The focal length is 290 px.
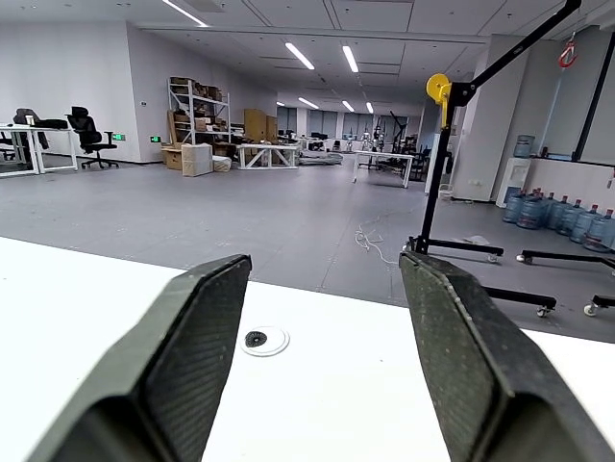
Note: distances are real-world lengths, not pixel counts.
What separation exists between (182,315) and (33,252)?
675mm

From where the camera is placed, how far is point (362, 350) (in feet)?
1.178

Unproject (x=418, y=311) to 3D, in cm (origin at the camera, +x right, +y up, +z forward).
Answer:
(3.0, -2.0, 8.7)

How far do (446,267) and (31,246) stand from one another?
0.742m

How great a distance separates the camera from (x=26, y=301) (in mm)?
391

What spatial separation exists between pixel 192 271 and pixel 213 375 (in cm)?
2.6

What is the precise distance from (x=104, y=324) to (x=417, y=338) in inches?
16.15

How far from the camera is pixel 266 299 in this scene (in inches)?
17.50

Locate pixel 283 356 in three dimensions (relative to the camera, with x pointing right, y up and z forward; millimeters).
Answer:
(-40, -130, 339)

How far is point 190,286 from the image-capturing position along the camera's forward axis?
0.224 feet

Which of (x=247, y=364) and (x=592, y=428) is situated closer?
(x=592, y=428)

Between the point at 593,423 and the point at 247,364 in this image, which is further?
the point at 247,364

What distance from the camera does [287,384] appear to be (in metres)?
0.302

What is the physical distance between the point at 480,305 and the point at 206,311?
0.063m

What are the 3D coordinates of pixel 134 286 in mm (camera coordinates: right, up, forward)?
(-285, -64, 452)

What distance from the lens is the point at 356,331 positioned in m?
0.392

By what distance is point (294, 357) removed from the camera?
339 millimetres

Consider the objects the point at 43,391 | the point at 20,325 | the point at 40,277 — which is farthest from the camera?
the point at 40,277

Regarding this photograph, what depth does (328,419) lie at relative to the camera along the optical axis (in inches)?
10.62

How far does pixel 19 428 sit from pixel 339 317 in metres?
0.338

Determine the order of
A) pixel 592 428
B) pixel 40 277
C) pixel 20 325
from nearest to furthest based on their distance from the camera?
pixel 592 428, pixel 20 325, pixel 40 277

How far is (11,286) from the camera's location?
42.1cm
